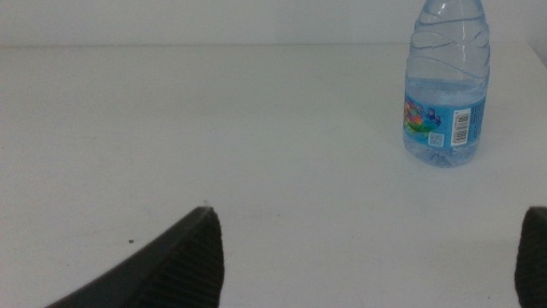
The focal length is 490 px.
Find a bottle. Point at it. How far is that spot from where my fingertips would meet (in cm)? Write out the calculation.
Where the fingertips would meet: pixel (367, 248), depth ≈ 11.9 cm
Bottle: pixel (446, 77), depth ≈ 35.8 cm
Ahead = object depth − fingertip depth = 35.8 − 11.9 = 23.9 cm
Right of the fingertips ≈ 7.3 cm
Down from the fingertips ≈ -6.2 cm
Total distance = √(ahead² + right² + down²) = √(23.9² + 7.3² + (-6.2)²) = 25.7 cm
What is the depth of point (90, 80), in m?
0.56
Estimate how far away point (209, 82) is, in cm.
54.8
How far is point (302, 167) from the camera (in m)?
0.41
